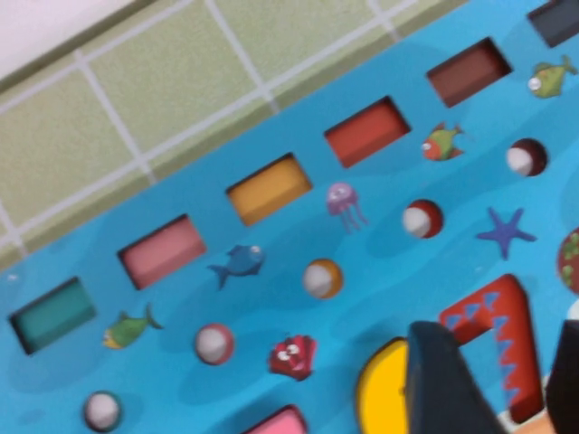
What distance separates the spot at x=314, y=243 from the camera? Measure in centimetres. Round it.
17

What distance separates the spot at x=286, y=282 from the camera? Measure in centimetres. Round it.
17

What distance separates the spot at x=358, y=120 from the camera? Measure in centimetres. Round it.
18

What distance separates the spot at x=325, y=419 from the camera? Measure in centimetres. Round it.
16

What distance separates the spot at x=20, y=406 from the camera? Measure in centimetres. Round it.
17

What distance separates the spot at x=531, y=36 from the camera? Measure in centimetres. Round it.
18

